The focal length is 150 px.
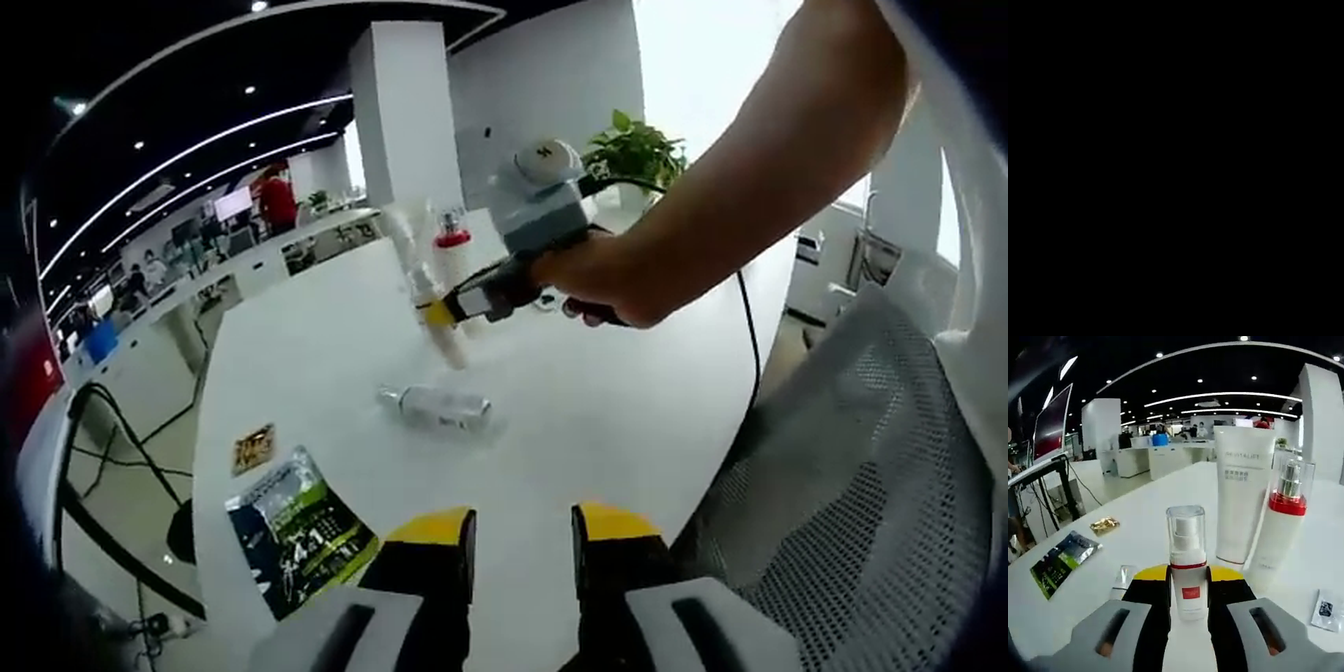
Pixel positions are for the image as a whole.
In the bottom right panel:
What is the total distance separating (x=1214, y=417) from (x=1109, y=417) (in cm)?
378.7

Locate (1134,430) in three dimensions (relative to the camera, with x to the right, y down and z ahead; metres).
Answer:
(-1.572, -2.726, 4.889)

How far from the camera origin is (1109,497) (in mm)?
2463

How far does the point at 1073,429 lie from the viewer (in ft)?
12.879

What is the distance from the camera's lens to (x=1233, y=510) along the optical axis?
13.9 centimetres

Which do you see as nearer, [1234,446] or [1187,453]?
[1234,446]

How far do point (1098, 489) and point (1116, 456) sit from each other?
205.9cm

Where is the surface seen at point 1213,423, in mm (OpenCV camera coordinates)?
(1392, -3125, 4973)

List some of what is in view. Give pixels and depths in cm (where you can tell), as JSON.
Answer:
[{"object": "tall white tube", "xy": [1242, 500], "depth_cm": 13.0}, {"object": "red collar", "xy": [1287, 505], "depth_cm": 9.6}, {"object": "small white spray bottle", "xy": [1187, 560], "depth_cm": 10.1}, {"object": "small white sachet", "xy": [1327, 608]}]

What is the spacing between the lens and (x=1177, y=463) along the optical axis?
264.6cm

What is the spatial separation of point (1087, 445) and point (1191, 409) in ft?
13.222

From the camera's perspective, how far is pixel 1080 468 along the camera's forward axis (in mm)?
1488

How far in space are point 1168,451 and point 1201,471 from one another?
6.787ft

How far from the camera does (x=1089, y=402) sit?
3.160m

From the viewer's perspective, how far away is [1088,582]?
0.173 meters

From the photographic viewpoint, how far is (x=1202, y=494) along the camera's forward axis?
445 mm

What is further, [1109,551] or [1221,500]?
[1109,551]

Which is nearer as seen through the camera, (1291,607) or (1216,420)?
(1291,607)
